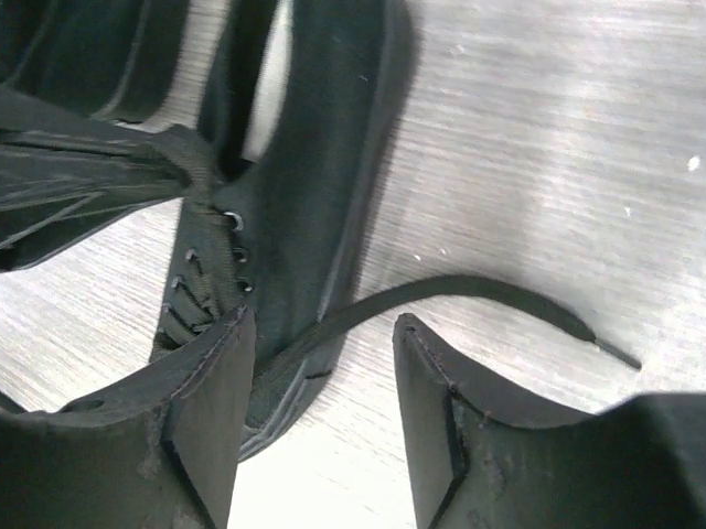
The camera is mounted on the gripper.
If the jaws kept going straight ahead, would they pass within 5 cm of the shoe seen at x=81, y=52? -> Nope
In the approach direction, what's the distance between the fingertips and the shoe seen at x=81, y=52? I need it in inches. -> About 5.4 in, forward only.
